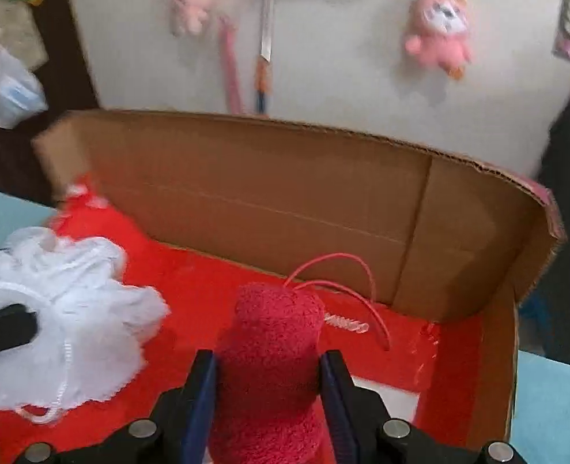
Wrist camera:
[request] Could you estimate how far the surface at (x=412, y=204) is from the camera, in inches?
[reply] About 7.7in from the camera.
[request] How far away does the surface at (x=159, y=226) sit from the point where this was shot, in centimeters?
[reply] Depth: 30.8cm.
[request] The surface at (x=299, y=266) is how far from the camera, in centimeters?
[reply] Somewhere near 27.1cm.
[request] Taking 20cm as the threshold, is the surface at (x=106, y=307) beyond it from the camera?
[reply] no
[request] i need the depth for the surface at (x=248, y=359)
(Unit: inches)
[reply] It's roughly 4.3in from the lens.
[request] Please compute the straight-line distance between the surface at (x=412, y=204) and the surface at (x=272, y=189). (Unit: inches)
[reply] I'd say 3.5in.
